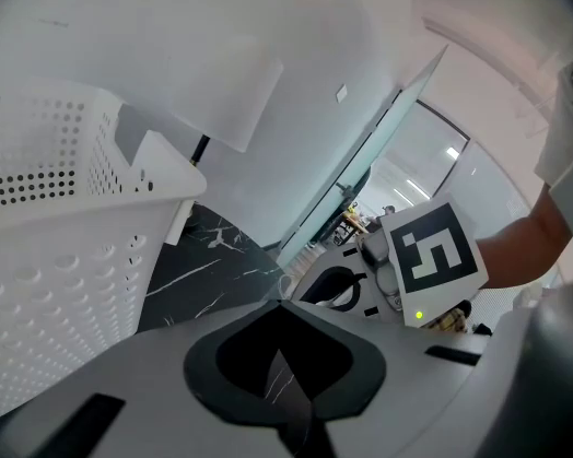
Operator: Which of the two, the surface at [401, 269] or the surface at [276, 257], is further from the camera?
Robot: surface at [276, 257]
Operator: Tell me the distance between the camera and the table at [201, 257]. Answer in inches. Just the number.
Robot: 12.2
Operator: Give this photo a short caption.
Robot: White basket beside a robot gripper
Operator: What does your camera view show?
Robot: A gripper points toward a dark surface with white veins, with a perforated white basket on the left and a person's arm near a black-and-white square marker on the right.
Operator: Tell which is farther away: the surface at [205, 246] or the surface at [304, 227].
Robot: surface at [304, 227]
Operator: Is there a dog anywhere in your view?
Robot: No, there is no dog in view.
